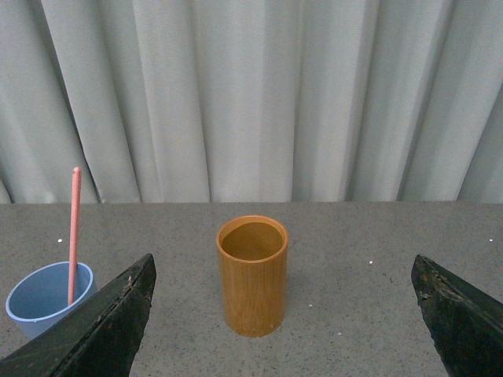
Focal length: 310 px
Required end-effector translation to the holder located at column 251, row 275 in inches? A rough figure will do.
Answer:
0 inches to the left / 7 inches down / 6 inches forward
